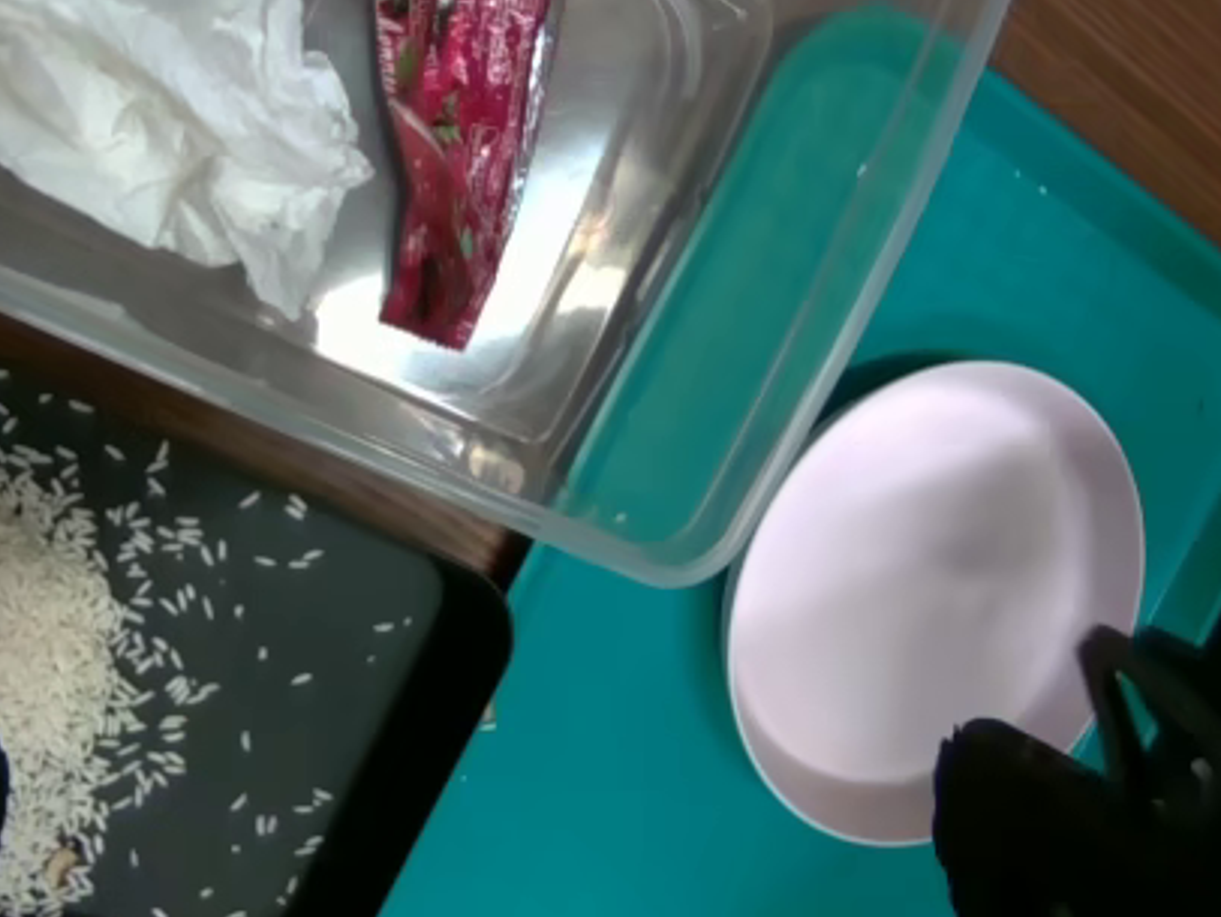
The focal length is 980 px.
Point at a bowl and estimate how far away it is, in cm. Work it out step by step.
Position in the image: (948, 545)
Endpoints: (818, 827), (1052, 380)
Apparent size = √((1052 - 818)² + (827 - 380)²) = 505 px
True size ≈ 19.5 cm
Depth = focal length × true size / apparent size = 980 × 19.5 / 505 = 37.8 cm
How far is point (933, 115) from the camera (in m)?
0.227
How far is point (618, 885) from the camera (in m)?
0.363
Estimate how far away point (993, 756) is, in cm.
8.7
